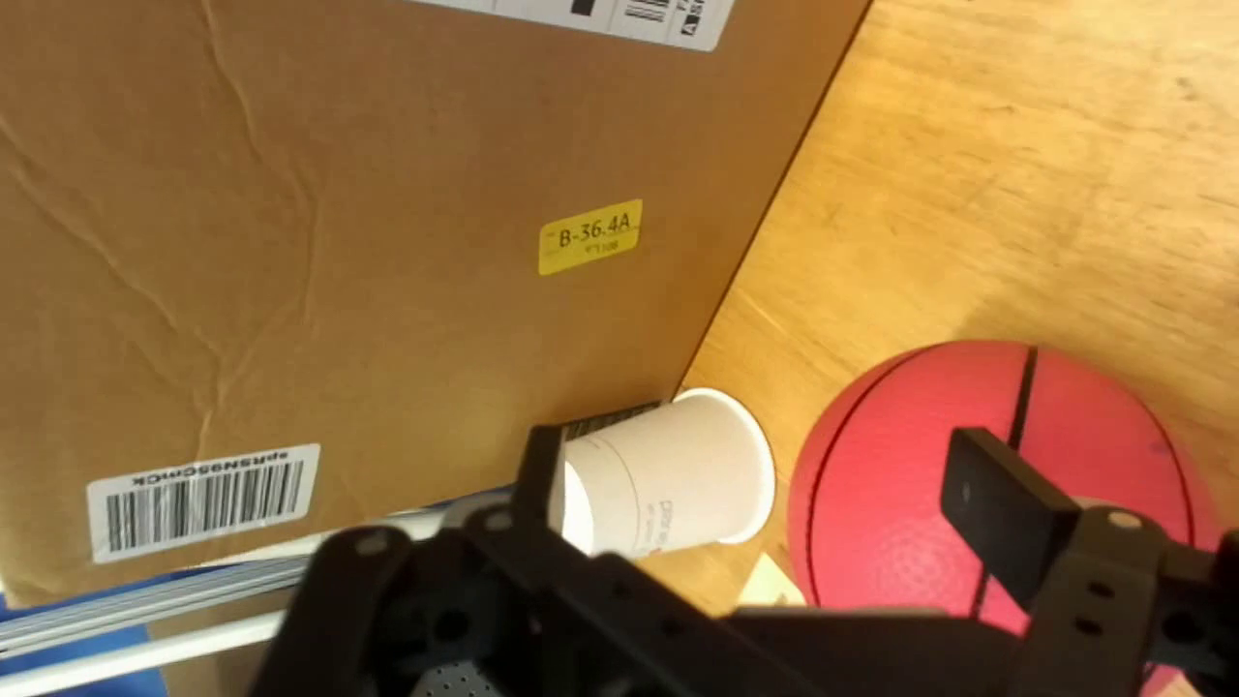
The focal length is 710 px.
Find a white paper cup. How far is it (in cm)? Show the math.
Position in the image: (678, 474)
Edges: (655, 408), (676, 551)
Size in pixels = sqrt((676 - 655)^2 + (551 - 408)^2) = 145 px
Physical size ≈ 7.2 cm
Distance from the camera = focal length * physical size / size in pixels = 710 * 7.2 / 145 = 35.3 cm
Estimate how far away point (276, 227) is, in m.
0.213
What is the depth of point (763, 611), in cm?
9.9
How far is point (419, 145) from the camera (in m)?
0.219
